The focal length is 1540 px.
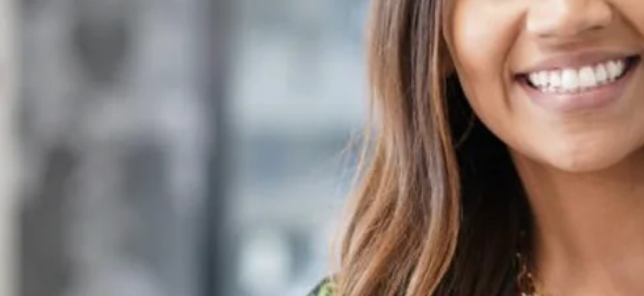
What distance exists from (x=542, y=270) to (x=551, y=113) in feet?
0.73

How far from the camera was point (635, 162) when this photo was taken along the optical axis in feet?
4.54

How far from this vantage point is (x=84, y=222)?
5235 mm

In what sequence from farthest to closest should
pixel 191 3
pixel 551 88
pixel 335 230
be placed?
pixel 191 3 > pixel 335 230 > pixel 551 88

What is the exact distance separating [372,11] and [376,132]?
0.15m

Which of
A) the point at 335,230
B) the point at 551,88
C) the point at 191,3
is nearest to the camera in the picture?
the point at 551,88

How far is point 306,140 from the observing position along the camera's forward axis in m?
4.21

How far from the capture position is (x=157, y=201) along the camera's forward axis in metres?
5.18

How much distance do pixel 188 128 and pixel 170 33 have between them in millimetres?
327

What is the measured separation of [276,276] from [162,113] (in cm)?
100

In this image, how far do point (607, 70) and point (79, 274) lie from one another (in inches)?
164

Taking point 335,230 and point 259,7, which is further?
point 259,7

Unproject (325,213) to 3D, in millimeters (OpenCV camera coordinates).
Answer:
(10, 181, 4257)

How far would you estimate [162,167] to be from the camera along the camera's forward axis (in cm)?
515

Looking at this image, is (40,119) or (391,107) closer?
(391,107)

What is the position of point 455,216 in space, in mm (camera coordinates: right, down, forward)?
(123, 63, 1415)

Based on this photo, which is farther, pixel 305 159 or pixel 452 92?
pixel 305 159

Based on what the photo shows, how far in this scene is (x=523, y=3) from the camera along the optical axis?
1.28 metres

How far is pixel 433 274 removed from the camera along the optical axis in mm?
1413

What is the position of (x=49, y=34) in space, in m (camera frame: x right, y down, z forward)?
(-0.92, -0.38, 5.24)

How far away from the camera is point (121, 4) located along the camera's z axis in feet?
16.7

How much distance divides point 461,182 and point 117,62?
372cm

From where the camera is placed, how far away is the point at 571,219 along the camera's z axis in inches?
55.5
